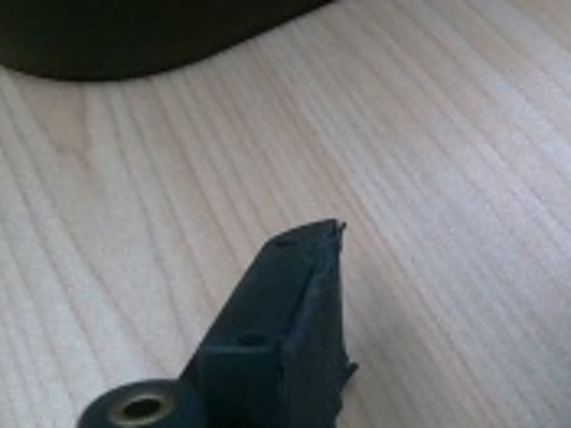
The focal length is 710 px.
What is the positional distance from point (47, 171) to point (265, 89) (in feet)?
0.14

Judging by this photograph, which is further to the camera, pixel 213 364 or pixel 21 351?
pixel 21 351

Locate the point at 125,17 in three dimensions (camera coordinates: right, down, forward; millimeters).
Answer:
(-27, -35, 135)

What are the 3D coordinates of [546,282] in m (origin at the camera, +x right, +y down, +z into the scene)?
(0.042, 0.011, 0.109)

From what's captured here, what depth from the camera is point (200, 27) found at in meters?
0.14

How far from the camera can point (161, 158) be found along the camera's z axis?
5.39 inches

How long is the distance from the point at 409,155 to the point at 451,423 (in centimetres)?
4.9

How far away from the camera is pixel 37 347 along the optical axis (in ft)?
0.40

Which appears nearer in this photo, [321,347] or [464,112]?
[321,347]

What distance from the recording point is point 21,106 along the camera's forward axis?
0.15 metres

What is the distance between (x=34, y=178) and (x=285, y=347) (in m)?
0.09

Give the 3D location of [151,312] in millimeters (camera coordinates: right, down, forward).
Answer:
(-20, 16, 120)

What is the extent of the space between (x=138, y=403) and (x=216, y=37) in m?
0.09

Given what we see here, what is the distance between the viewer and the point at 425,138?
0.422ft

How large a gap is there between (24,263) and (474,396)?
0.255 ft

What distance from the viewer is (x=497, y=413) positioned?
0.326 feet

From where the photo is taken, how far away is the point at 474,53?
13.8 cm

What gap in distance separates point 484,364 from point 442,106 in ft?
0.17

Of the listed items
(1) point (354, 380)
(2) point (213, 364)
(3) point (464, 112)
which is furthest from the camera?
(3) point (464, 112)

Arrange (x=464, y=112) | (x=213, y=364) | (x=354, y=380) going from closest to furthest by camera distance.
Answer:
(x=213, y=364), (x=354, y=380), (x=464, y=112)

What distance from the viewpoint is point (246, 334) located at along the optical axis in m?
0.07

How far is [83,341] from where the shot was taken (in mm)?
119
